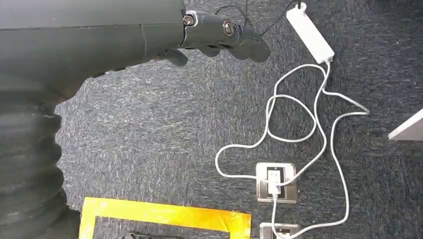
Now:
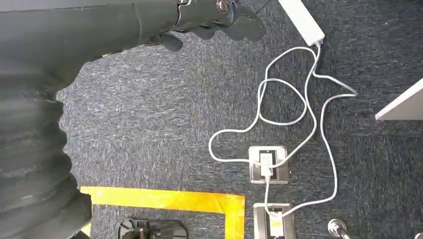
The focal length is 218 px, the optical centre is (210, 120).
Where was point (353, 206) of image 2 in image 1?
[367, 231]
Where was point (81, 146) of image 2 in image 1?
[88, 156]
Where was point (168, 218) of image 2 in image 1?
[171, 234]
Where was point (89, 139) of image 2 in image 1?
[96, 150]
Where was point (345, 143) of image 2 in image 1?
[357, 162]
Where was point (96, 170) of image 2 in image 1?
[101, 181]
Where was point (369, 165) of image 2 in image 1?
[383, 187]
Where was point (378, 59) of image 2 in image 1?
[390, 78]
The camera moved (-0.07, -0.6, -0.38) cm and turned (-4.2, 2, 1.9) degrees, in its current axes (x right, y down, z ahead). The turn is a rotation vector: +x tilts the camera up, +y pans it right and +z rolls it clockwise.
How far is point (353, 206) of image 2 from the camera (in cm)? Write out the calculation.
Match in image 1: (367, 231)
Lens distortion: small
With the camera's turn undone = (367, 231) rotated by (4.2, -2, -1.9) degrees = (354, 204)
Disparity in y = 204 - 206 = -2 px, too small to triangulate
Depth by eye ≈ 64.1 cm
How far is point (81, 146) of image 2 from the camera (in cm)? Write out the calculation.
Match in image 1: (88, 156)
Lens distortion: small
With the camera's turn undone = (88, 156) rotated by (4.2, -2, -1.9) degrees = (80, 144)
Disparity in y = 144 - 146 = -2 px, too small to triangulate
Depth by eye ≈ 85.6 cm
